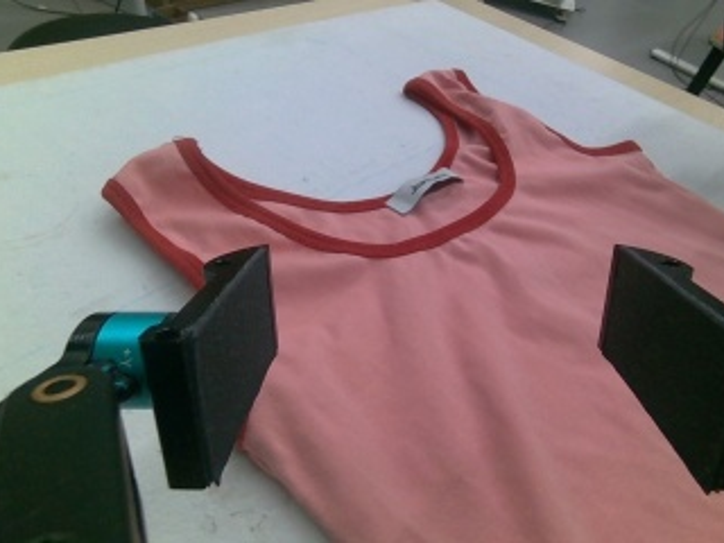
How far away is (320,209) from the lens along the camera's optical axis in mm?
268

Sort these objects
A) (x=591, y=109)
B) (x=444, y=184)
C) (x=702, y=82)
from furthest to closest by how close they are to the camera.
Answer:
(x=702, y=82) > (x=591, y=109) > (x=444, y=184)

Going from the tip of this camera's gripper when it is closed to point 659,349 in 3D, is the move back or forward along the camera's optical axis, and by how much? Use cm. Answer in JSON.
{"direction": "back", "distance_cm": 2.6}

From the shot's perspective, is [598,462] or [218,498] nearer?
[218,498]

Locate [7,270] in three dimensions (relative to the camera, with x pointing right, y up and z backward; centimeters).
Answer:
(-15.0, 0.1, -21.8)

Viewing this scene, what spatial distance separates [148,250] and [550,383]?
0.192 meters

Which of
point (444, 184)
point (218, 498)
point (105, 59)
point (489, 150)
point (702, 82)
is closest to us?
point (218, 498)

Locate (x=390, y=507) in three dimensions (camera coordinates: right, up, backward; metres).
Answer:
(0.010, -0.080, -0.165)

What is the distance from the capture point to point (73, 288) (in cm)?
21.5

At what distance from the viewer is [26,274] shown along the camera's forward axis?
217mm

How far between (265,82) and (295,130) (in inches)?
2.52

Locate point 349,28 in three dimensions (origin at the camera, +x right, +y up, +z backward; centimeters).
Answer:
(-1.1, 22.4, -45.2)

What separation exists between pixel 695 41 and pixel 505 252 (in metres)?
2.871

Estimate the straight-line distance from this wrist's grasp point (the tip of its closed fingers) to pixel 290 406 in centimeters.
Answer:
9.7

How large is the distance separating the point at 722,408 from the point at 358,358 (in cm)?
14.7

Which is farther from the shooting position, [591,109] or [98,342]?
[591,109]

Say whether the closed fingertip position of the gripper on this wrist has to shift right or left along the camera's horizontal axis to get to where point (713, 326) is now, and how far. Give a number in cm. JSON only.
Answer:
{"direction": "right", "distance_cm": 3.7}

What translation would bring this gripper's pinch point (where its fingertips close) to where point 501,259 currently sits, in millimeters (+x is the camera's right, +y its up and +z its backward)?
(57, 14, -145)

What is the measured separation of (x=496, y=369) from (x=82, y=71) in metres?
0.330

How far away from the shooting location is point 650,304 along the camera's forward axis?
9.0cm

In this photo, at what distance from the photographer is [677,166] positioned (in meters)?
0.354

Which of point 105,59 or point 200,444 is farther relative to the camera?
point 105,59

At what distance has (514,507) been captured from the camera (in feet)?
0.553

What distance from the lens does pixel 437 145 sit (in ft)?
1.080

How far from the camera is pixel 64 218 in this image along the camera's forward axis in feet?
0.796

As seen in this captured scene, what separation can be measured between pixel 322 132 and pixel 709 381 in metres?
0.283

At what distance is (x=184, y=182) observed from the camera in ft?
0.808
